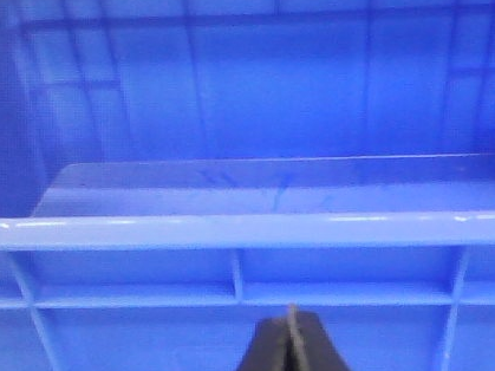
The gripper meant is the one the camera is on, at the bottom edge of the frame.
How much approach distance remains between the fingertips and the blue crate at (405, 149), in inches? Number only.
15.4
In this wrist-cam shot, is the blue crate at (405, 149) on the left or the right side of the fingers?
right
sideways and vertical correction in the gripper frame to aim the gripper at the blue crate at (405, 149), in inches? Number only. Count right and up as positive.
[4.1, -2.6]
